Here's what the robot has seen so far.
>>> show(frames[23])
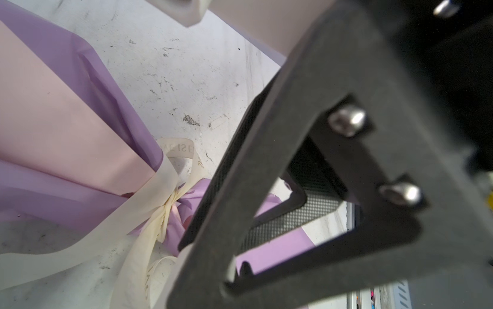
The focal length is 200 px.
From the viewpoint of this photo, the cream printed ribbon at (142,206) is 6.5in away.
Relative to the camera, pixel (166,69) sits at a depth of 13.9in.
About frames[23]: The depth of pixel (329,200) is 4.2in.
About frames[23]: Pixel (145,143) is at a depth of 7.3in.
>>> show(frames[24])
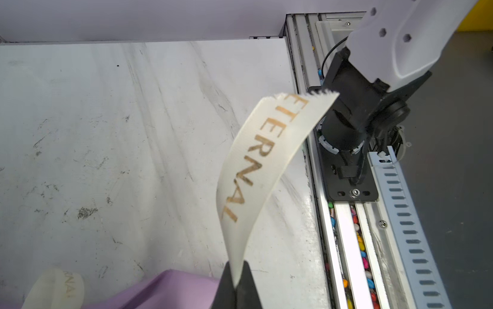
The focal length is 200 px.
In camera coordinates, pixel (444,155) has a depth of 12.9in.
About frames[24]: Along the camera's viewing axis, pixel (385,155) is 12.8in out.
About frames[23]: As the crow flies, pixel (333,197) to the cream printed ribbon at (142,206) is 5.8in.
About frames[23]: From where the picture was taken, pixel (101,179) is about 5.8in away.
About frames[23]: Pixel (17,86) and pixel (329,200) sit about 7.4in from each other.
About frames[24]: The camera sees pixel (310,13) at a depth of 19.1in.
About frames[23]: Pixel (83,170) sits 5.6in from the camera.
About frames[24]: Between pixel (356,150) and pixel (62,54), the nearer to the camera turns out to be pixel (356,150).
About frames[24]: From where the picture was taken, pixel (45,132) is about 13.2in away.
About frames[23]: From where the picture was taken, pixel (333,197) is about 4.2in away.
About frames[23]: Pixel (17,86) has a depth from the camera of 4.5in.
